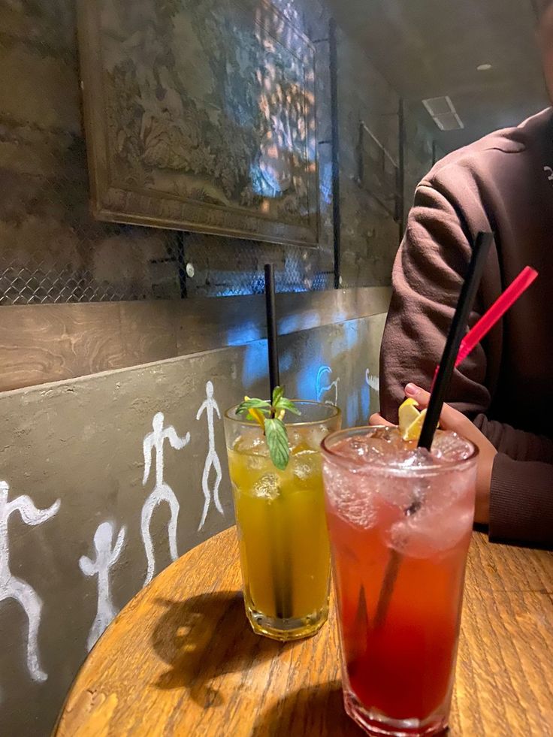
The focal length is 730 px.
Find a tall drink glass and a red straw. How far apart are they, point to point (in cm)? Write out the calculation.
Tall drink glass: pixel (283, 521), depth ~ 43.9 cm
Red straw: pixel (495, 314), depth ~ 37.5 cm
Difference across the image ~ 16.2 cm
Depth difference = 43.9 - 37.5 = 6.4 cm
Straight-line distance = sqrt(difference across the image**2 + depth difference**2) = sqrt(16.2**2 + 6.4**2) = 17.4 cm
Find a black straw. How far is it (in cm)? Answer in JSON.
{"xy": [437, 400], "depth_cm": 35.8}
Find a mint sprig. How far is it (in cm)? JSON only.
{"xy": [272, 423], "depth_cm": 42.0}
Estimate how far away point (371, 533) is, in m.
0.362
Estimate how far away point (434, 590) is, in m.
0.363
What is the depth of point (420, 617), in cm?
36.2
